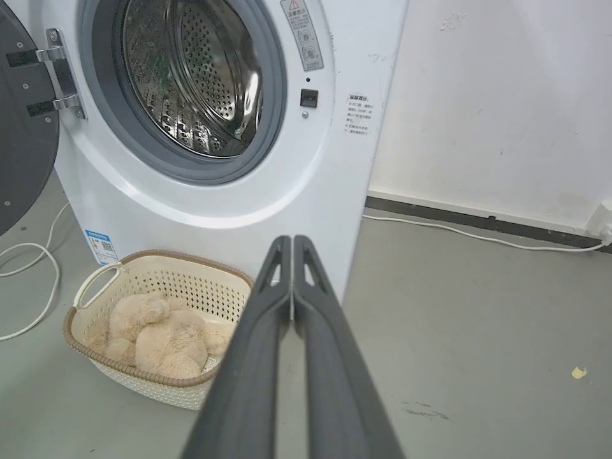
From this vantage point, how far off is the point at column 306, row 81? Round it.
16 in.
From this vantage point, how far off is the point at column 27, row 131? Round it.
18 in.
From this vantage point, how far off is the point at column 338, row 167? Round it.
17 in.
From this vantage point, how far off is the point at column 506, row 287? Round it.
33 in.
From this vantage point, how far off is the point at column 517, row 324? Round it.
29 in.
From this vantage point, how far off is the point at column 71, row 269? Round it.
30 in.
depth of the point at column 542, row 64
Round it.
Somewhere near 29 in.
